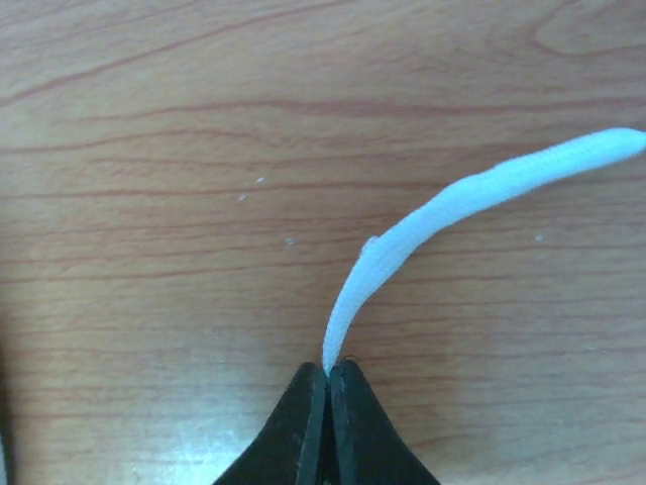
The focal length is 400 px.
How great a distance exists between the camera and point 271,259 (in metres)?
0.10

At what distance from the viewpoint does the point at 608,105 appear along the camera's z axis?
8.8 centimetres

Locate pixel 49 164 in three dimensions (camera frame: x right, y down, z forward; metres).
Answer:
(-0.073, -0.021, 0.105)

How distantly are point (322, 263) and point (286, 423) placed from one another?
42 mm

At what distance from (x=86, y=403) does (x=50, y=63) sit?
92 mm

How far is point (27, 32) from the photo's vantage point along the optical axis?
104 mm

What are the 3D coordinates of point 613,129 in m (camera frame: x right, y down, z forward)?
(0.065, -0.025, 0.088)

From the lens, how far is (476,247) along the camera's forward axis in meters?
0.09

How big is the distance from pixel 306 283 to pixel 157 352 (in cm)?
4.4

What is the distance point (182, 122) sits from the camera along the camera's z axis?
0.10 meters

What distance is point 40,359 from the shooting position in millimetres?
108

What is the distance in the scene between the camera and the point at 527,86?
90 mm

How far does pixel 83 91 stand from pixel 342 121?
0.226 ft

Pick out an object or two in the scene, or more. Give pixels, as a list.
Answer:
- white flat lace (453, 212)

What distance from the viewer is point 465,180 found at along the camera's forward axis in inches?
3.63
